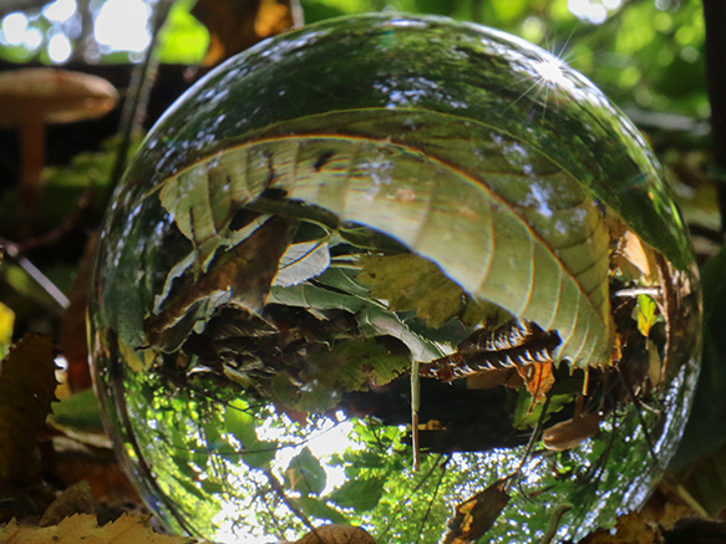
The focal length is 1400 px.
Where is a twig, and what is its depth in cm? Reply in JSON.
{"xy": [724, 35], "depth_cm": 28.2}
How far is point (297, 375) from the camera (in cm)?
17.7
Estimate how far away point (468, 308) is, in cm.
17.3
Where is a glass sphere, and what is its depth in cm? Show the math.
Location: (392, 293)
Edge pixels: (94, 288), (696, 303)
Apparent size = √((696 - 94)² + (303 - 288)²) = 602 px
True size ≈ 7.8 cm
Distance from the camera = focal length · true size / apparent size = 1400 · 7.8 / 602 = 18.1 cm
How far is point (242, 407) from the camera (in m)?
0.182
